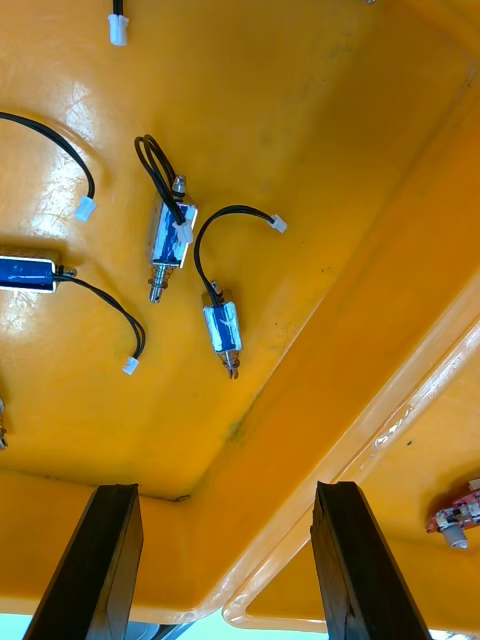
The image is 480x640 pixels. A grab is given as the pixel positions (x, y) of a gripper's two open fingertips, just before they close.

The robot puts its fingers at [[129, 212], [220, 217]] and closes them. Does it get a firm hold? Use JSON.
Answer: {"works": true}

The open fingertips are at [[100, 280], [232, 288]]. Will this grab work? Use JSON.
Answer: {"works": false, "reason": "blocked"}

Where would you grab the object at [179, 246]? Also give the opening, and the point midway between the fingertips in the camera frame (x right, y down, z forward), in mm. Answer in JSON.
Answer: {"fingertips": [[123, 229], [220, 225]], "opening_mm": 43, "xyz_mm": [-26, -37, 175]}

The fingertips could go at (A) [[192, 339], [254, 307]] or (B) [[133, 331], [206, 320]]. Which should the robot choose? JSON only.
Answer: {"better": "A", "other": "finger_hits_object"}

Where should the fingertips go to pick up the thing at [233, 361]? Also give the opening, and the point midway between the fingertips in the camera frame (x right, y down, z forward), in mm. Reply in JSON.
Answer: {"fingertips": [[186, 331], [257, 320]], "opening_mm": 38, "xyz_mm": [-5, 8, 206]}

